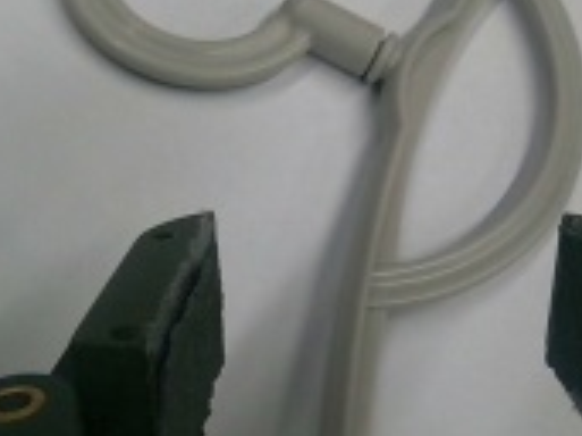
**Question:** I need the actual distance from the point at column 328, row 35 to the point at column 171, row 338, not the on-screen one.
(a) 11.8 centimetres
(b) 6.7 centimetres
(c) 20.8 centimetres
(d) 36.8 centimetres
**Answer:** (a)

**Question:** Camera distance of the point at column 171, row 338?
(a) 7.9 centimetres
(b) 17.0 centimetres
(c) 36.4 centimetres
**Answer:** (a)

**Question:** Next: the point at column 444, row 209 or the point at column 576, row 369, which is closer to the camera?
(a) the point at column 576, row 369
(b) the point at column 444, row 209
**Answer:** (a)

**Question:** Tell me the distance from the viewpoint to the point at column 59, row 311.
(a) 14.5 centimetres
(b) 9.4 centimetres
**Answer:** (a)

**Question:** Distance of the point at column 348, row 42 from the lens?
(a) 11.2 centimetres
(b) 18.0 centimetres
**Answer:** (b)

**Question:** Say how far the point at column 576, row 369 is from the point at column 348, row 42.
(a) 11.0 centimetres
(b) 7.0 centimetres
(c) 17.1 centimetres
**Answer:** (a)

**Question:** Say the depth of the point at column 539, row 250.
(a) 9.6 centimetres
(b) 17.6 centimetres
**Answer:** (b)

